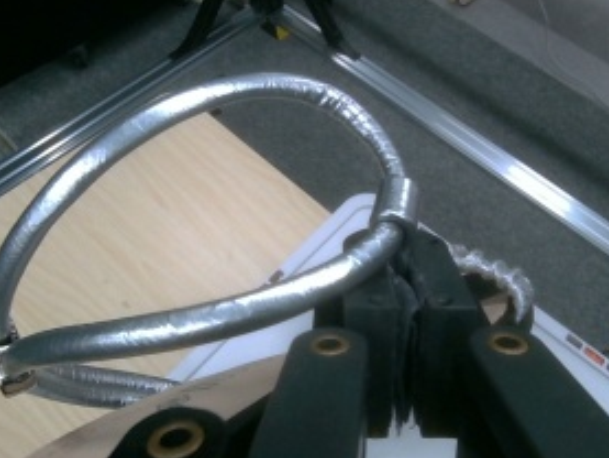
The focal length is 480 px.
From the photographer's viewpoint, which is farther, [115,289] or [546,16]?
[546,16]

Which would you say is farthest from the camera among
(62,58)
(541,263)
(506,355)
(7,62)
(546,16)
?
(546,16)

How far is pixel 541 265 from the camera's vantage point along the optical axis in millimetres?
1182

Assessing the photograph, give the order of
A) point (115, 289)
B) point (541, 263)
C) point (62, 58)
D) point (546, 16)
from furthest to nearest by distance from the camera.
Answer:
1. point (546, 16)
2. point (62, 58)
3. point (541, 263)
4. point (115, 289)

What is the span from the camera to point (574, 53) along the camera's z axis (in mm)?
1559

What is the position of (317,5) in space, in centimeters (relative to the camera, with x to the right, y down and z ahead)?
(4.1, -64.9, 139.2)

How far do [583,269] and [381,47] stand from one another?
3.036 feet

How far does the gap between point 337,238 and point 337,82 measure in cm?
127.0

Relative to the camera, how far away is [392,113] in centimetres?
141.7

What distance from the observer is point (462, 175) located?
4.321 feet

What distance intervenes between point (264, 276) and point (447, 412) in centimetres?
40.0

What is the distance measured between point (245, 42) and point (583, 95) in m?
1.11

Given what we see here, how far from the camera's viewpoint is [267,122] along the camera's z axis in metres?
1.38

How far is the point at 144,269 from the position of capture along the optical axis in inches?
18.79

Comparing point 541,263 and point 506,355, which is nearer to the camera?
point 506,355

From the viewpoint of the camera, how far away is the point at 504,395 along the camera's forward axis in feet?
0.19

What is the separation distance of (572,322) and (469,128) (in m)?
0.61

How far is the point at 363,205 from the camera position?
1.018ft

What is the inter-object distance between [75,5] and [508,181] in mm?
1281

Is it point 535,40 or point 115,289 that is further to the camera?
point 535,40

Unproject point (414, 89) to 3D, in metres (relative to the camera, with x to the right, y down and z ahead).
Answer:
(0.343, -0.433, 1.460)

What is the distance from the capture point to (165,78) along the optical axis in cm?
147.5

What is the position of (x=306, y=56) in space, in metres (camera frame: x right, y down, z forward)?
(0.011, -0.553, 1.539)
